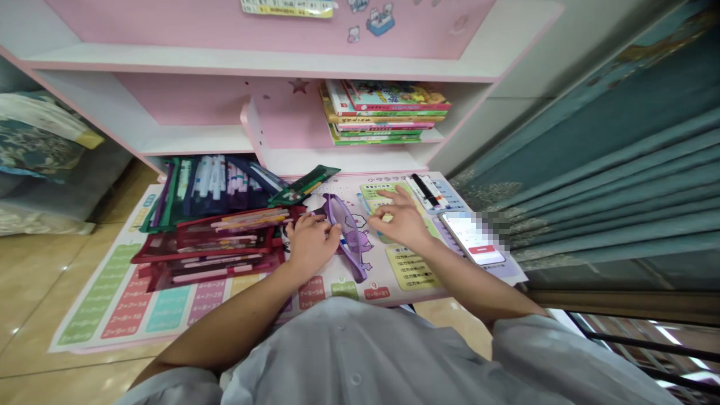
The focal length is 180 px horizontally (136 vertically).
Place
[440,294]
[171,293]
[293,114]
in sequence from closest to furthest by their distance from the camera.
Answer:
[171,293] → [440,294] → [293,114]

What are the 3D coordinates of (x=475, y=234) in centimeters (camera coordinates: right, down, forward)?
(26.3, 10.0, 47.3)

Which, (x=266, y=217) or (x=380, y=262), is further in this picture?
(x=380, y=262)

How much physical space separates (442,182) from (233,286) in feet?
2.031

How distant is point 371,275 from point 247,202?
0.327 meters

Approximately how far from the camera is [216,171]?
0.348 meters

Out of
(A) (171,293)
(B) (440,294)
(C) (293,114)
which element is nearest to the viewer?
(A) (171,293)

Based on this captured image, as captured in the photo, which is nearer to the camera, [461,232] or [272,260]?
[272,260]

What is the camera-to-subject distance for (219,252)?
0.929ft

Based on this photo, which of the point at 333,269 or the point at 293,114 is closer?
the point at 333,269

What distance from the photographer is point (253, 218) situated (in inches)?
13.18

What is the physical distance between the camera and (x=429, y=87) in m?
0.418

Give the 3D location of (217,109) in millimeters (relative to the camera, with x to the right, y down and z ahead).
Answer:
(-324, -280, 357)

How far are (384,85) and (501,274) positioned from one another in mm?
581

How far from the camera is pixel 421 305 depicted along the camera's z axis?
3.081 ft

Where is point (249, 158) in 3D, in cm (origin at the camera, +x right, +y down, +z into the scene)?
(-28.9, -15.4, 42.7)

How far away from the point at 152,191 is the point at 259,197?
26.8 cm

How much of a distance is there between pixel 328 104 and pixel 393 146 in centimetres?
35.2

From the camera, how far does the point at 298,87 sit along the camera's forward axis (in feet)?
1.328

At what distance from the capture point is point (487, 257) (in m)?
0.441

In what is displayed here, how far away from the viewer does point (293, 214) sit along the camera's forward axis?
1.277 feet

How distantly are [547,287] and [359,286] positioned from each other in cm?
146.5

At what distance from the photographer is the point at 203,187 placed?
0.319 metres
